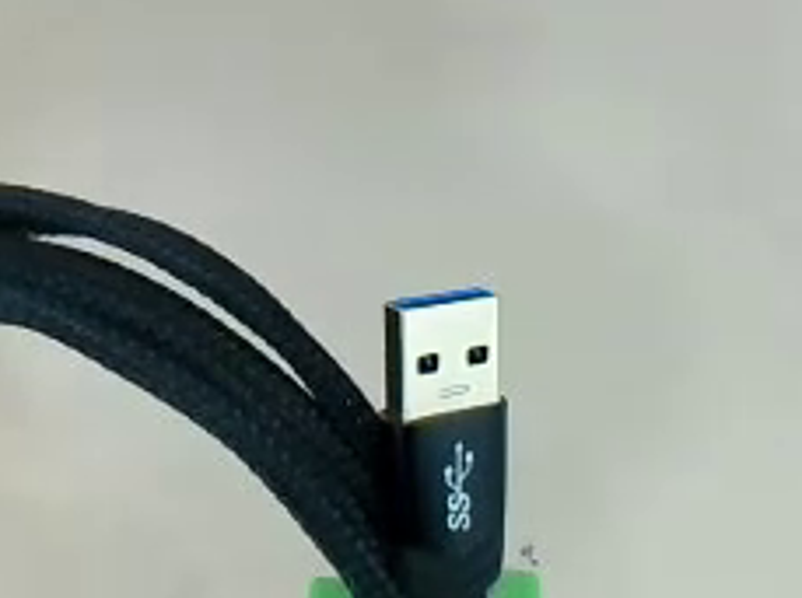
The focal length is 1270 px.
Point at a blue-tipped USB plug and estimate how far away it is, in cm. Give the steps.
Location: (446, 403)
Opposite edges: (398, 470), (506, 462)
Apparent size = √((506 − 398)² + (470 − 462)²) = 108 px
Actual size ≈ 1.2 cm
Depth = focal length × actual size ÷ apparent size = 1270 × 1.2 ÷ 108 = 14.1 cm
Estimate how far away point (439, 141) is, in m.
0.34
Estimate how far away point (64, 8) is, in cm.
36.2
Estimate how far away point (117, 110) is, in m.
0.37
